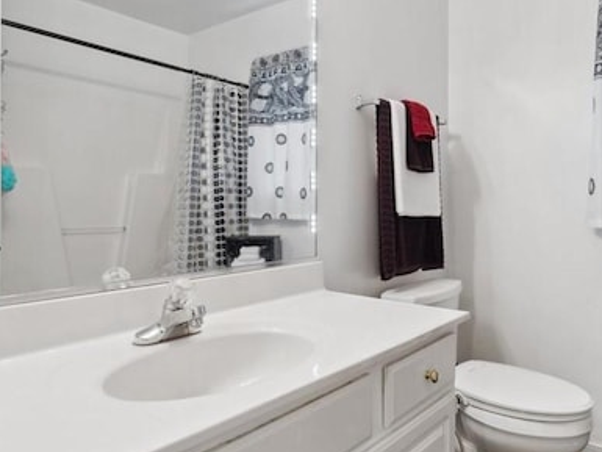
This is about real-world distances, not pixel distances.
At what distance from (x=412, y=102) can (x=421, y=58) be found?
1.28ft

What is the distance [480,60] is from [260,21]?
121 cm

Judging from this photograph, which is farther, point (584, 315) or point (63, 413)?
point (584, 315)

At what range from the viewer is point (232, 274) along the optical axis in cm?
135

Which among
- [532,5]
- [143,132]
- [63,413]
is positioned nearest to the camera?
[63,413]

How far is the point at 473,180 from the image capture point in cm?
221

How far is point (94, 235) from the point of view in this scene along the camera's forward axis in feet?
3.73

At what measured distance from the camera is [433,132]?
1.85 metres

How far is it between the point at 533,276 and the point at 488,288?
225 mm

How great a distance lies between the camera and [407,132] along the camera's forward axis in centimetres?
178

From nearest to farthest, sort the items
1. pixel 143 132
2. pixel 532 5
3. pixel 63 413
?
pixel 63 413 → pixel 143 132 → pixel 532 5

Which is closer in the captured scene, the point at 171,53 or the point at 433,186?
the point at 171,53

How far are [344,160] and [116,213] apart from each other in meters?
0.81

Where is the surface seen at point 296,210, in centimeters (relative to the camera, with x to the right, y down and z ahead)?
(-1, -5, 156)

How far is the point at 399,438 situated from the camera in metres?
1.03

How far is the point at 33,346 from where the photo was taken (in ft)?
3.28

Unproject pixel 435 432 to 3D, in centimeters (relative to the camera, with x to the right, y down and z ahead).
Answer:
(33, 51, 115)

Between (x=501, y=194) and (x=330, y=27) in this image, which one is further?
(x=501, y=194)

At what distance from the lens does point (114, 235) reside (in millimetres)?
1168

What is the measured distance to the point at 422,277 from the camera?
2.08 meters

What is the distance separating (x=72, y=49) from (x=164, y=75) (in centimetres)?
21

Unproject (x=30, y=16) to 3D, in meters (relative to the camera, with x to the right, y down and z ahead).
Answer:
(-0.53, -0.42, 1.04)

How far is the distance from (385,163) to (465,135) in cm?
73
